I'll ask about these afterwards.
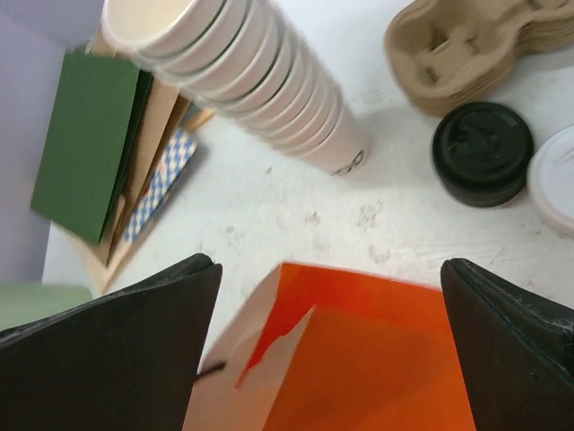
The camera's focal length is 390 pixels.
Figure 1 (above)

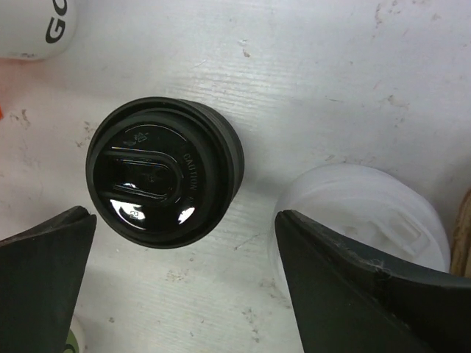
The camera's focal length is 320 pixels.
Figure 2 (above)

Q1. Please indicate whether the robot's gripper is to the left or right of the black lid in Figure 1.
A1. left

